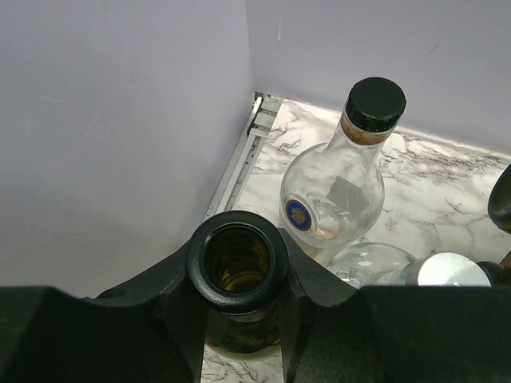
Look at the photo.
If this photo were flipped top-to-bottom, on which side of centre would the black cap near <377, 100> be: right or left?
Right
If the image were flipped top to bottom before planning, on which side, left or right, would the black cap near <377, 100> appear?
Right
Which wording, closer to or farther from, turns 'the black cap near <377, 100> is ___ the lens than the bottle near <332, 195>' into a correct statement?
Closer to
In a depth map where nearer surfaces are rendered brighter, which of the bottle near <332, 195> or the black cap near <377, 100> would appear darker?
The bottle
